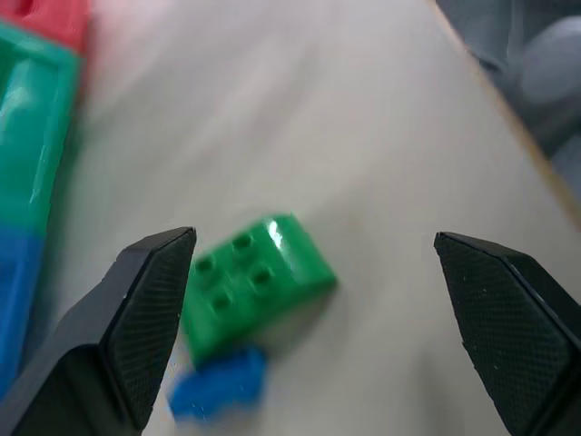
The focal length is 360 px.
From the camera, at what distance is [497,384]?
0.239 ft

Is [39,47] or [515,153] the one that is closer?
[515,153]

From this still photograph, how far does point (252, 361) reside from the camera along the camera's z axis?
12.4 cm

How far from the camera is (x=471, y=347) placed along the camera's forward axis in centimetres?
8.3

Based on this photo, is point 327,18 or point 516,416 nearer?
point 516,416

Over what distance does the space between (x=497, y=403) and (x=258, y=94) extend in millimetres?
178

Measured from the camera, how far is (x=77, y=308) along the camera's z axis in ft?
0.201

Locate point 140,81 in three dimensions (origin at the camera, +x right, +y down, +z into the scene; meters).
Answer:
(-0.103, -0.095, 0.244)

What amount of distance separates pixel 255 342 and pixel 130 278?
2.87 inches

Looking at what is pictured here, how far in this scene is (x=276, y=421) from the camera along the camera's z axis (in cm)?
11.5

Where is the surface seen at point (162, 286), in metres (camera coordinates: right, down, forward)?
(-0.027, 0.014, 0.076)

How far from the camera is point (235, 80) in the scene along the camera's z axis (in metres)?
0.213

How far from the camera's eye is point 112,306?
61 mm

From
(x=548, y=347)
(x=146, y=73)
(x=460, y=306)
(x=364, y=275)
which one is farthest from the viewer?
(x=146, y=73)

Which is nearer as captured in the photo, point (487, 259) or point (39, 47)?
point (487, 259)

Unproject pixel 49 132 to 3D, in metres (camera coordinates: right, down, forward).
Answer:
(-0.130, -0.047, 0.191)

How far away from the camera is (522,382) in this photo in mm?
66

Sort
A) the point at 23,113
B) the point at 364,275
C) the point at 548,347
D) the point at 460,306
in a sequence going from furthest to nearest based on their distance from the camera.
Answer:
the point at 23,113 → the point at 364,275 → the point at 460,306 → the point at 548,347

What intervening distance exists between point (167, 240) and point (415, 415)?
79 millimetres

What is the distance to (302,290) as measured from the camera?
0.406 feet

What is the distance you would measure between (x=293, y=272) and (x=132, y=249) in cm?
6.2

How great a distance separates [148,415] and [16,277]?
12.0 centimetres
